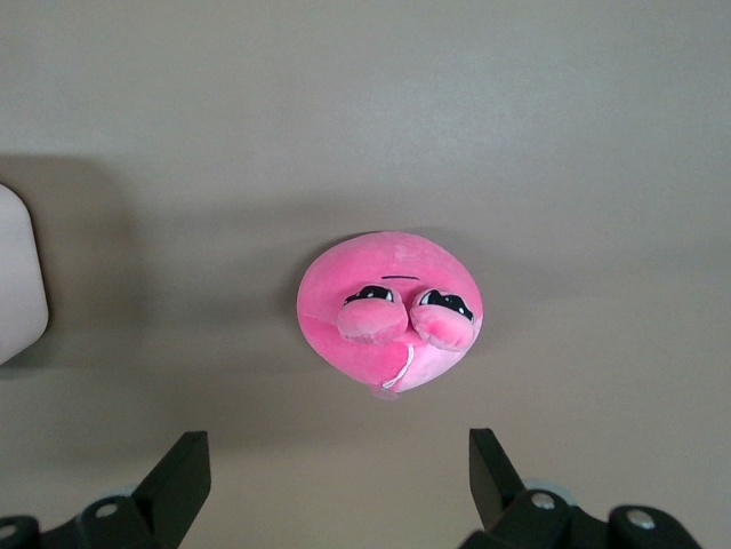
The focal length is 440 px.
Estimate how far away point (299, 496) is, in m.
0.590
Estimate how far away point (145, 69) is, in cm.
45.5
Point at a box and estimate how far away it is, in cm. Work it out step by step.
Pixel: (16, 275)
Opposite edges: (25, 204), (25, 349)
Size in the image = 349 - 204 = 145 px
True size ≈ 15.7 cm
Depth = focal length · true size / size in the image = 440 · 15.7 / 145 = 47.6 cm
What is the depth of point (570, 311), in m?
0.521
